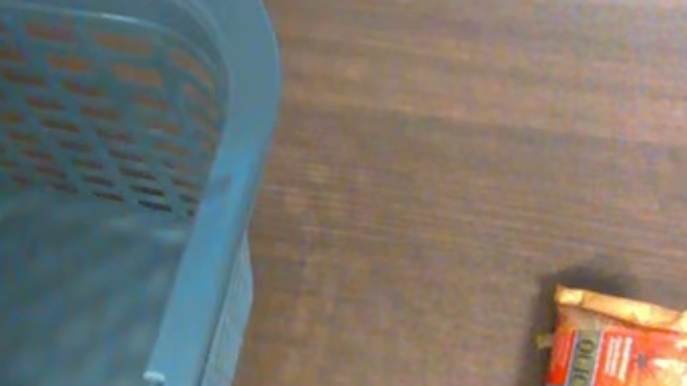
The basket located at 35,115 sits 35.9 centimeters from the camera.
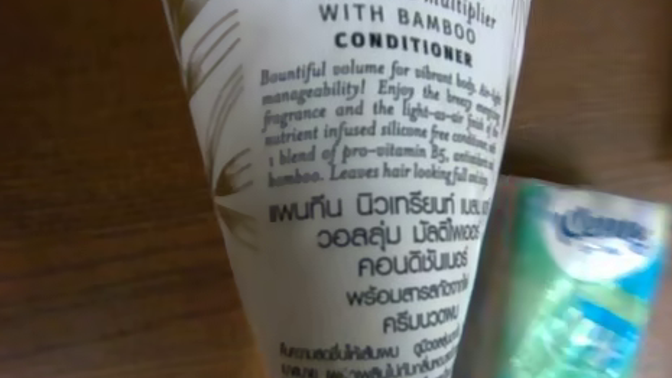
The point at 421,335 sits 5.8 centimeters from the camera.
